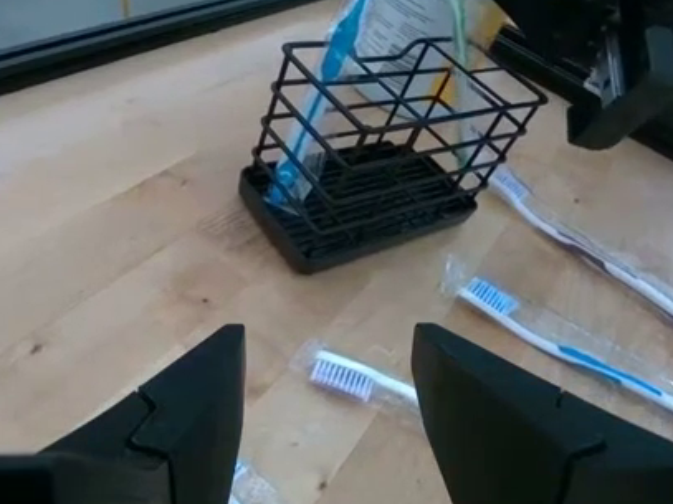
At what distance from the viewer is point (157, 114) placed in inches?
14.00

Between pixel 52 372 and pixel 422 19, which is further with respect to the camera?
pixel 422 19

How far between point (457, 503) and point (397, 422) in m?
0.175

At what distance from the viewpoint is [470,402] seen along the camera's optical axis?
0.275 ft

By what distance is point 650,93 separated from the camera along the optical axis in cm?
25.4

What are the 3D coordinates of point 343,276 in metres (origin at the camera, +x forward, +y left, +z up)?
(0.314, -0.003, -0.014)

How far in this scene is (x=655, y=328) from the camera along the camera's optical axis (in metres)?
0.384

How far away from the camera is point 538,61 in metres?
0.624

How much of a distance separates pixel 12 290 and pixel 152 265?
2.64 inches

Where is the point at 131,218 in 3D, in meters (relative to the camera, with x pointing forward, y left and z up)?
(0.286, 0.114, 0.018)

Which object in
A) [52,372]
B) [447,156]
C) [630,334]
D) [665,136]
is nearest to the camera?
[52,372]

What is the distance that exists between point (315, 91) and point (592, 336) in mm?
231

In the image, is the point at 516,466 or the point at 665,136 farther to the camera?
the point at 665,136

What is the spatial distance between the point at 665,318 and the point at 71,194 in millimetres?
398

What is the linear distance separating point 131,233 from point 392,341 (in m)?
0.152

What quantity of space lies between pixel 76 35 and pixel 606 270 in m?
0.414

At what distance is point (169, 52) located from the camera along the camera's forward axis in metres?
0.415

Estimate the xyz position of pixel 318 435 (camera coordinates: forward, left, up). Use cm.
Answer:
(24.0, 0.9, -8.2)

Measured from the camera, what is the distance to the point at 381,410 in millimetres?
261

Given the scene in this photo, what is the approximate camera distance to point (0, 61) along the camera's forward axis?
1.021ft

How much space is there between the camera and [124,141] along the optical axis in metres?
0.326

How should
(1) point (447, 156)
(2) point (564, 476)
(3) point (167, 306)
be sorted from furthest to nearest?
(1) point (447, 156), (3) point (167, 306), (2) point (564, 476)
